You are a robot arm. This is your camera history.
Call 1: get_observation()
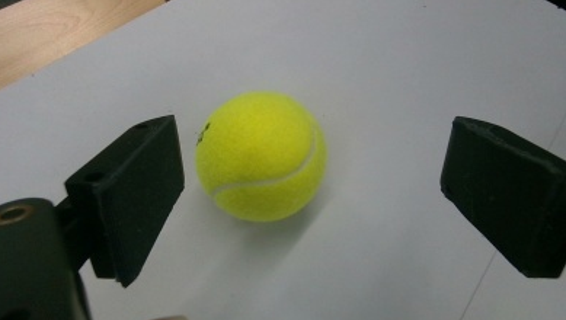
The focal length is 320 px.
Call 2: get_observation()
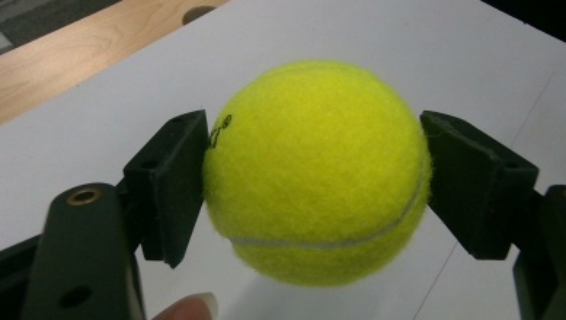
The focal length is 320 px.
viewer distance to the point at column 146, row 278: 18.6cm
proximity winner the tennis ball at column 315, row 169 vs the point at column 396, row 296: the tennis ball at column 315, row 169
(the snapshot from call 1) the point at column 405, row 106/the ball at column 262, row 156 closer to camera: the ball at column 262, row 156
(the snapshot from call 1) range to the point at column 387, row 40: 26.3cm
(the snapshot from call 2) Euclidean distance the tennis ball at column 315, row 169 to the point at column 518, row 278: 5.5cm
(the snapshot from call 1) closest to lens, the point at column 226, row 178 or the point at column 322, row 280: the point at column 226, row 178
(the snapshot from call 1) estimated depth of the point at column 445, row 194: 9.5cm
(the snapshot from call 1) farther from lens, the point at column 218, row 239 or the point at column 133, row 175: the point at column 218, row 239
